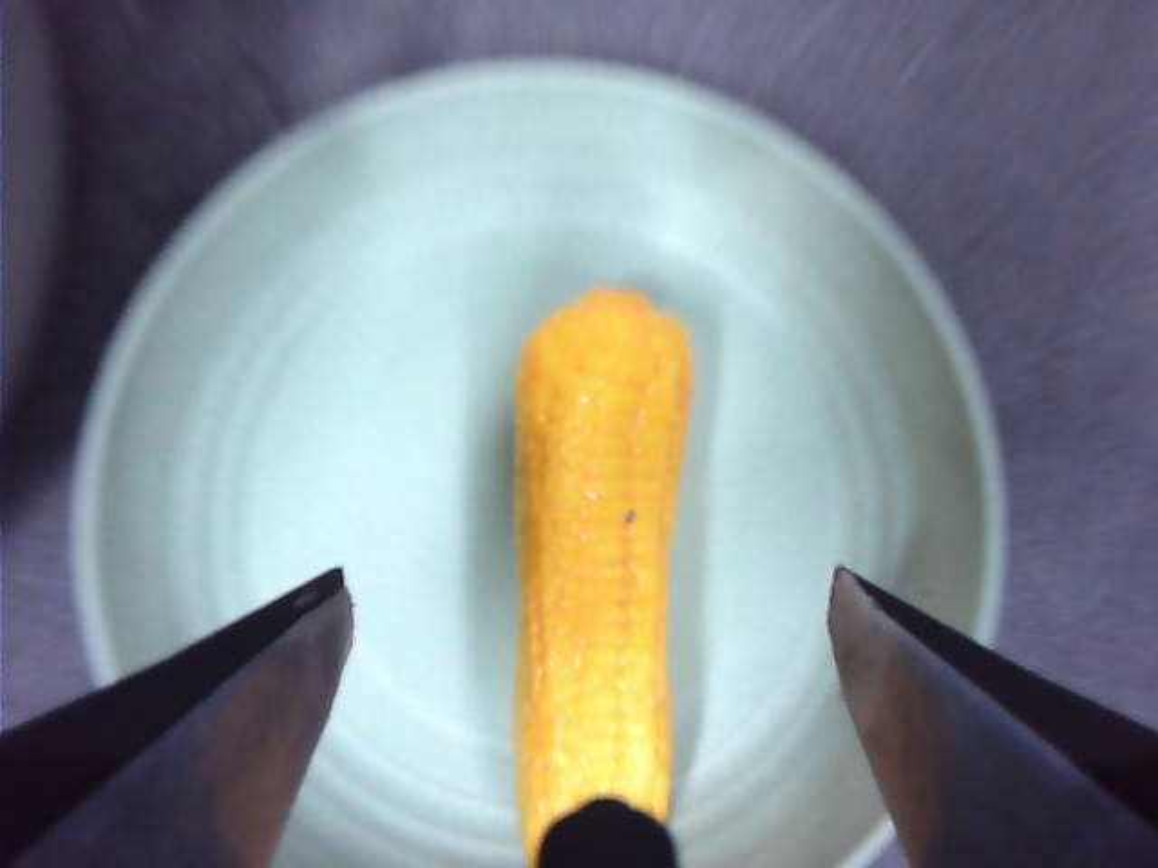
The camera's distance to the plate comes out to 20.4 cm.
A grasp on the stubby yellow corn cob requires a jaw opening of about 3.1 cm.
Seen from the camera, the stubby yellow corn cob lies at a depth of 17.1 cm.
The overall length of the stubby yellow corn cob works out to 10.7 cm.
